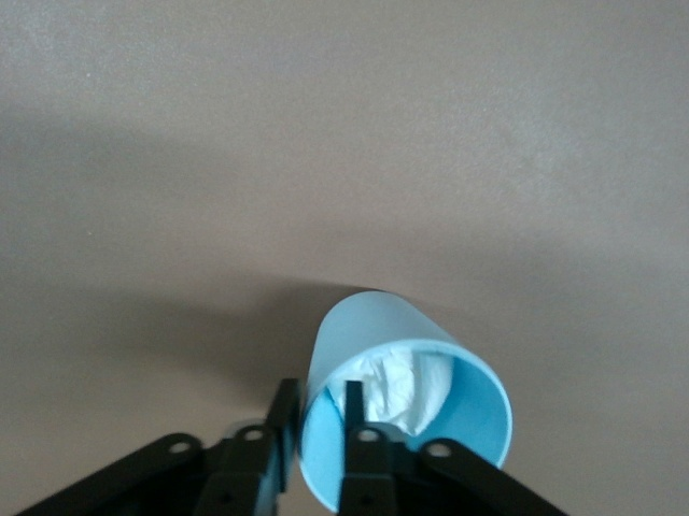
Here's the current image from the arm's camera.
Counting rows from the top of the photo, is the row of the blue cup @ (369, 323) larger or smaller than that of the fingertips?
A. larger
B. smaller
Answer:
B
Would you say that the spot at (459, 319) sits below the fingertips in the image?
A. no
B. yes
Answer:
A
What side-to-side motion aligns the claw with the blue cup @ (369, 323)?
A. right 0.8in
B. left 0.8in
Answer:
A
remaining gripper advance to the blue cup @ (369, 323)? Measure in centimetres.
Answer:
0.8cm
